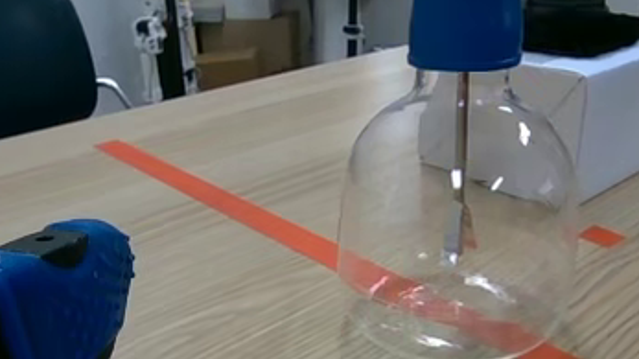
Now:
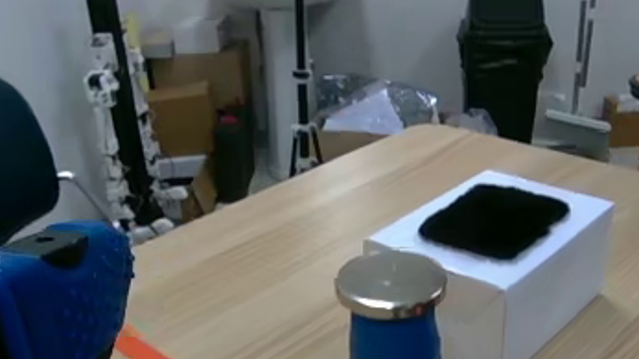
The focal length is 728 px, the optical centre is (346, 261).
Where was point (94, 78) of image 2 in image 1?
[142, 24]
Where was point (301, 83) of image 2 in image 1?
[351, 39]
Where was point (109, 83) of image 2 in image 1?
[157, 30]
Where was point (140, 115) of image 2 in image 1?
[187, 71]
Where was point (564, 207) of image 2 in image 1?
out of view
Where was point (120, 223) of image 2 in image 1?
hidden
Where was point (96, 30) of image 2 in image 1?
out of view
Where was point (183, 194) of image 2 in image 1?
hidden
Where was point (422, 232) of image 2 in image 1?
hidden
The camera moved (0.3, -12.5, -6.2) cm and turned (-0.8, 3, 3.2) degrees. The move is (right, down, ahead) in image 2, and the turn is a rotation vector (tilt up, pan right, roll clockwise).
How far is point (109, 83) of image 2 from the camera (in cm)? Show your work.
Match in image 1: (157, 30)
Lens distortion: small
With the camera's turn undone = (157, 30) rotated by (0.8, -3, -3.2) degrees = (102, 27)
Shift in y = 27 - 83 = -56 px
Pixels from centre = 27 - 261 = -234 px
Depth = (focal length * move down - pixels from centre * move ahead) / shift = (728 * (-12.5) - (-234) * (-6.2)) / (-56) = (-9100 - 1450.8) / (-56) = -10550.8 / (-56) = 188.4 cm
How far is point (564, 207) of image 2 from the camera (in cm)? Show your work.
Match in image 1: out of view, so can't triangulate
Estimated depth ~ 52.1 cm
